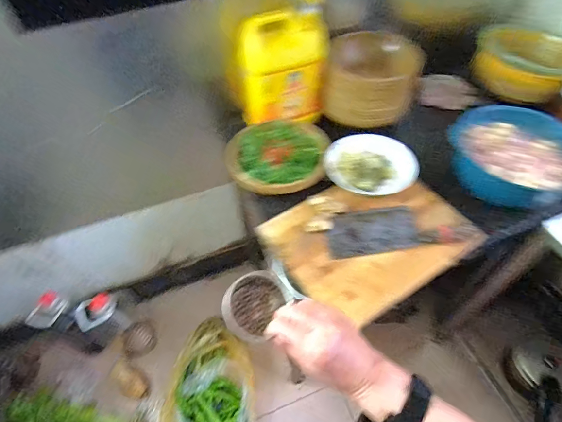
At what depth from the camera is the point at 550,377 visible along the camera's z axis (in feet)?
3.615

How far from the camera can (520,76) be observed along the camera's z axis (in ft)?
3.232

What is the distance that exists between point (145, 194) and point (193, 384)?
0.638 metres

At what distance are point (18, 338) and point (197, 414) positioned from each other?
0.582 metres

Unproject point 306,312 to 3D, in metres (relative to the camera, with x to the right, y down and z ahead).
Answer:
(0.027, 0.107, 0.369)

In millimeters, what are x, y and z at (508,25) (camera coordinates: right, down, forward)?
(629, -514, 960)

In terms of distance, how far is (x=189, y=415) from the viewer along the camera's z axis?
1084 mm

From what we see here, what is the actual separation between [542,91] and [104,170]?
1.279 metres

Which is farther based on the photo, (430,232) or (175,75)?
(175,75)

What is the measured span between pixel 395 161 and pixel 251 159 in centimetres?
32.0

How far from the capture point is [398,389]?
34.5 centimetres

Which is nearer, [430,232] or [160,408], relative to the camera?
[430,232]

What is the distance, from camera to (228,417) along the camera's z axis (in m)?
1.093

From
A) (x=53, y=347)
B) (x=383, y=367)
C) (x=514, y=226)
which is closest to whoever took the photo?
(x=383, y=367)

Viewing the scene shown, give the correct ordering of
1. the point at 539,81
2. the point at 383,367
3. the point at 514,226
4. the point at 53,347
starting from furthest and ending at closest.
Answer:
1. the point at 53,347
2. the point at 539,81
3. the point at 514,226
4. the point at 383,367

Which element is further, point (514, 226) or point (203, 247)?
point (203, 247)

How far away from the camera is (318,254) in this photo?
2.245ft

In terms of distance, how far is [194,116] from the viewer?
107.2cm

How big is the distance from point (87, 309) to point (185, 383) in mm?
381

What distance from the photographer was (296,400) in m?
1.185

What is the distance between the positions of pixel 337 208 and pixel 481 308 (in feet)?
2.725

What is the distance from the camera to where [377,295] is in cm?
63.0

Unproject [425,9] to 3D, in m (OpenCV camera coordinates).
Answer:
(0.428, -0.594, 1.030)
